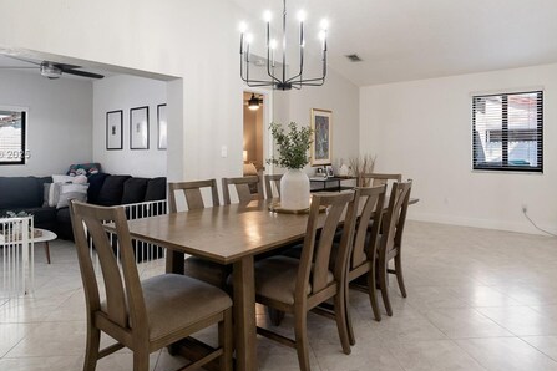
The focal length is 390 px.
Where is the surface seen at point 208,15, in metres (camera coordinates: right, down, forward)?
(-0.79, -1.93, 4.30)

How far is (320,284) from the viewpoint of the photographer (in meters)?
2.25

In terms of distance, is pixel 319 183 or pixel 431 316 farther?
pixel 319 183

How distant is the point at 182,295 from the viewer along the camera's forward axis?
191 cm

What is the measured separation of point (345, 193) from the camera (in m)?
2.09

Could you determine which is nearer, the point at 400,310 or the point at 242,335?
the point at 242,335

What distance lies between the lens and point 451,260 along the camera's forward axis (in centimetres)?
436

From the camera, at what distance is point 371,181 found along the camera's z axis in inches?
255

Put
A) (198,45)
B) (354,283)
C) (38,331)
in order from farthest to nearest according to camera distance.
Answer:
(198,45) > (354,283) > (38,331)

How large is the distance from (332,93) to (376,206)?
3765mm

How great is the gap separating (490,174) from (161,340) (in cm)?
563

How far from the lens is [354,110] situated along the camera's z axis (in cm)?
687

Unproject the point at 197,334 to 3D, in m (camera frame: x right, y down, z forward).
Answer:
(-0.54, 0.99, 2.70)

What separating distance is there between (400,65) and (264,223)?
4365mm

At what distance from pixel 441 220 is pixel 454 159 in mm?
1003

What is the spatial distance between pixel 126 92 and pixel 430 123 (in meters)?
4.99

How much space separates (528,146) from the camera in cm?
563

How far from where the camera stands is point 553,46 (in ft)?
15.5

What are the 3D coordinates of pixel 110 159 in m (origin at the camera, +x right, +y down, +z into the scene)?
(-2.87, -0.45, 6.62)

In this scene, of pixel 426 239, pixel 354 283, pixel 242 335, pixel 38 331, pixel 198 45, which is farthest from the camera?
pixel 426 239

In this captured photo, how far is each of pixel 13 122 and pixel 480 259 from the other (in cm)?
666

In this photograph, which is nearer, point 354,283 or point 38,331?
point 38,331

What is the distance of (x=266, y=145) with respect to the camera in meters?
5.52
